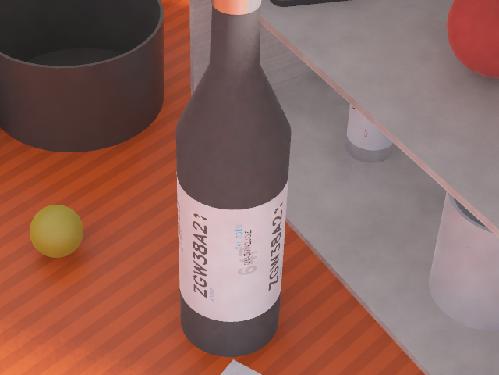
Prompt: how wide the ball is, in inches?
Response: 1.6

Prompt: Estimate how far from the lens the ball is. Answer in inches.
Response: 32.7

